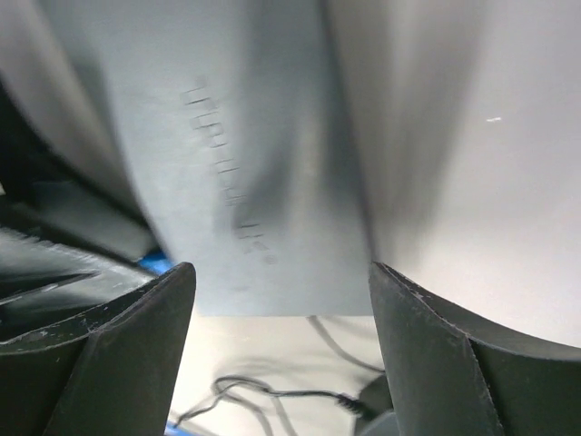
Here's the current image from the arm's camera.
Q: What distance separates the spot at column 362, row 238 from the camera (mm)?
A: Close to 148mm.
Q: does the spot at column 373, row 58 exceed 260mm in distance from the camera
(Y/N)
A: N
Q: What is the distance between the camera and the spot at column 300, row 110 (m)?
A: 0.13m from the camera.
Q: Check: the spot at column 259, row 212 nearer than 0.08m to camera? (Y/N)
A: N
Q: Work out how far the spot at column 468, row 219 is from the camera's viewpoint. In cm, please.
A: Approximately 15cm.
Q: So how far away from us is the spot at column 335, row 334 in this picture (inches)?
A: About 9in from the camera.
